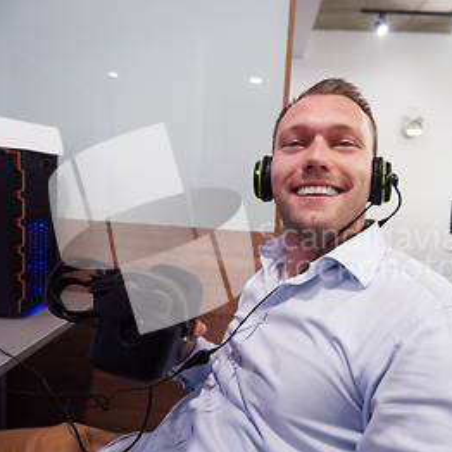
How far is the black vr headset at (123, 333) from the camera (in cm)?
62.1
